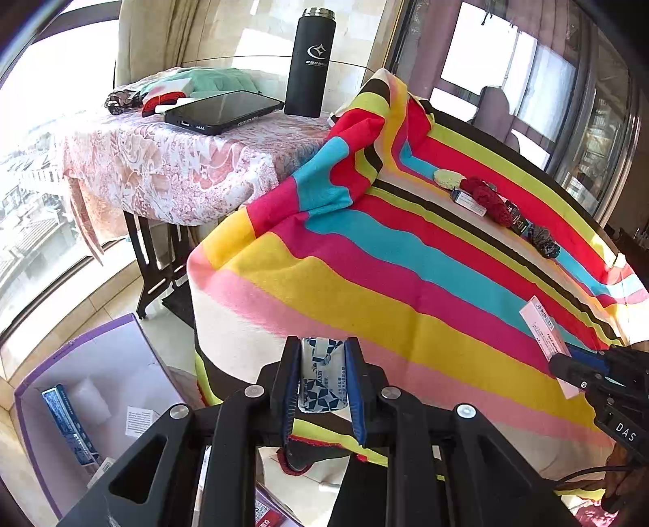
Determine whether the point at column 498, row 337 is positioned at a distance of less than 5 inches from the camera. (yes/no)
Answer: no
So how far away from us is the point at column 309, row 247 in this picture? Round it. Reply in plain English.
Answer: Approximately 8 inches.
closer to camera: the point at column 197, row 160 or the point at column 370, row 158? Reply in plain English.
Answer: The point at column 197, row 160 is closer to the camera.
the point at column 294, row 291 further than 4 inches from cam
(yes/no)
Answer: yes
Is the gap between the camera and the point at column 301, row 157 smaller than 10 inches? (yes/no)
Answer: yes
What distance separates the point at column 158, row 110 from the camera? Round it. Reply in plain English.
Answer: 10 inches.
